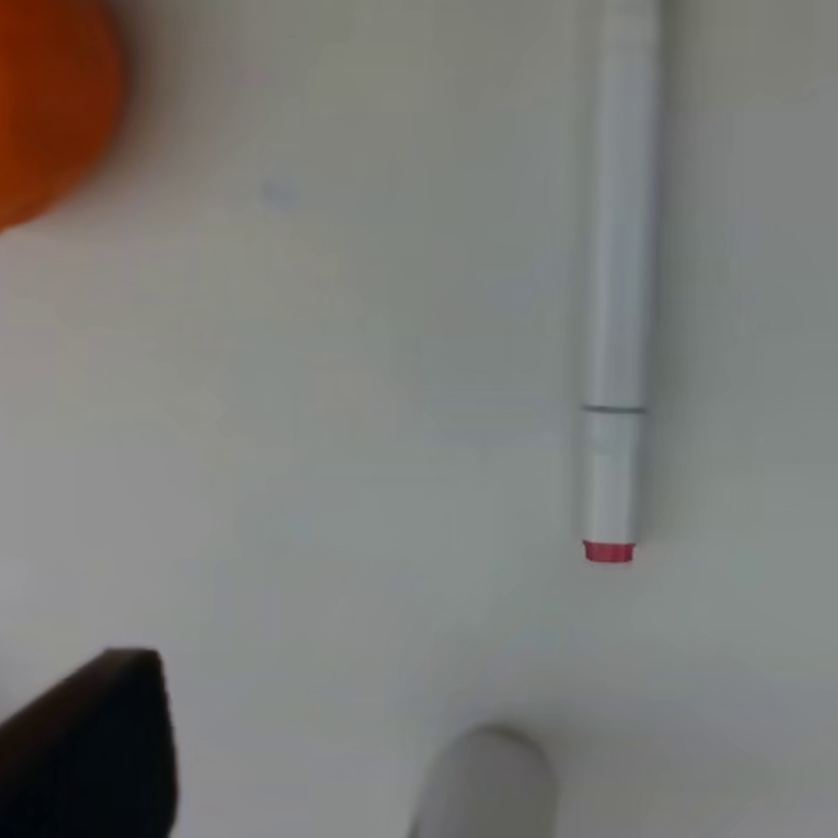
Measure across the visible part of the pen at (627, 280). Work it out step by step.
Physical span: about 1.6 cm
Endpoints: (589, 279), (653, 282)
Span in pixels = sqrt((653 - 589)^2 + (282 - 279)^2) = 64 px
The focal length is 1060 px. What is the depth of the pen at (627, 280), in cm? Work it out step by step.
Distance = focal length * physical span / span in pixels = 1060 * 1.6 / 64 = 26.5 cm
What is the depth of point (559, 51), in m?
0.253
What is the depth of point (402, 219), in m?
0.258
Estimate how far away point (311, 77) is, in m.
0.254
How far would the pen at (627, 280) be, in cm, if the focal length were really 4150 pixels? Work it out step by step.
Distance = focal length * physical span / span in pixels = 4150 * 1.6 / 64 = 103.8 cm
